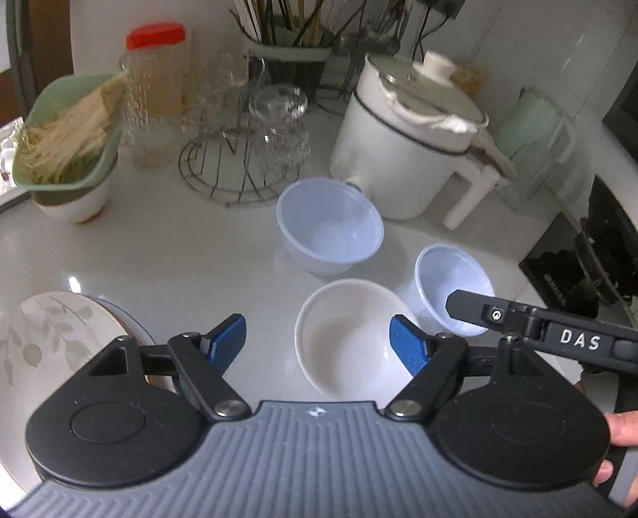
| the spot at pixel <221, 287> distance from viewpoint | 286 mm |
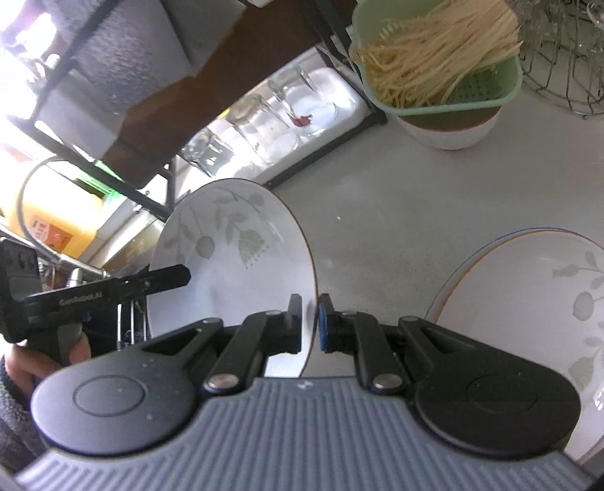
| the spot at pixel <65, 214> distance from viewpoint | 460 mm |
